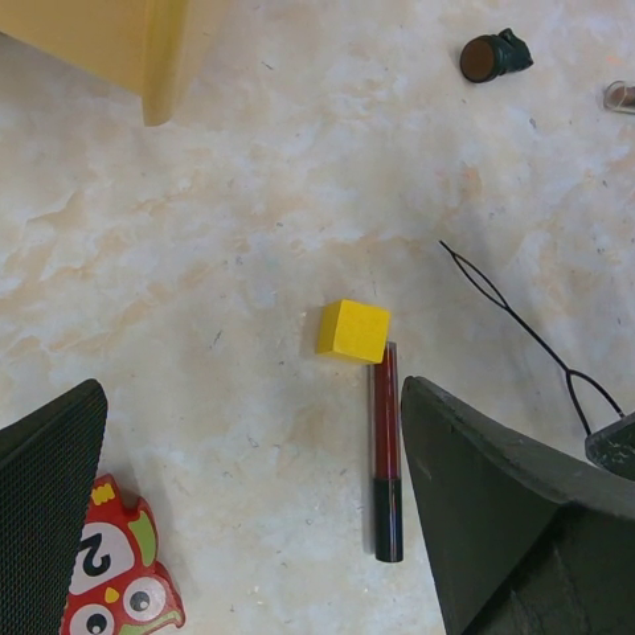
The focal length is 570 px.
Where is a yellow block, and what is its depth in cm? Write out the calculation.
Location: (353, 323)
Edge pixels: (349, 359), (358, 303)
Span in the image = √((358 - 349)² + (359 - 303)²) = 57 px
Real span ≈ 2.6 cm
Depth = focal length · real span / span in the image = 570 · 2.6 / 57 = 26.0 cm
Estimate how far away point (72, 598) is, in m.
0.231
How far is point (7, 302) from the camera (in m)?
0.257
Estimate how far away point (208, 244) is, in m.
0.279
